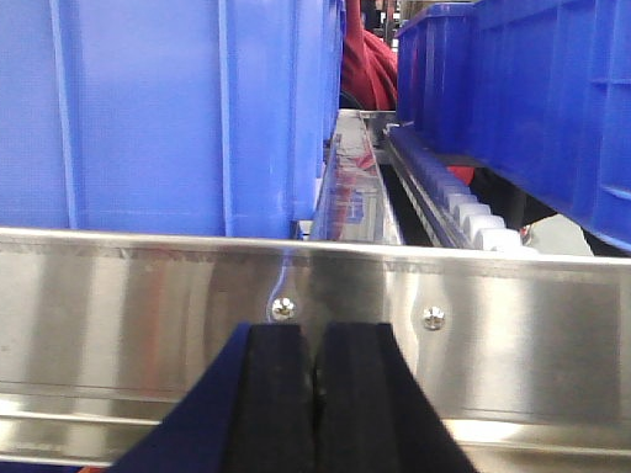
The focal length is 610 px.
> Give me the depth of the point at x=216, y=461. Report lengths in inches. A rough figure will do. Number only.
3
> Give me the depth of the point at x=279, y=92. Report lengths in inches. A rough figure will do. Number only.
10
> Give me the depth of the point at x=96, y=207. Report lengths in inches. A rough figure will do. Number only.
10
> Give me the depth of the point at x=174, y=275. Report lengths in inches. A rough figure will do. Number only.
10
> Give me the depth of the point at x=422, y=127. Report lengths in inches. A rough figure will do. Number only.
29
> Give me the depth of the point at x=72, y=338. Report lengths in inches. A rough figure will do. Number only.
10
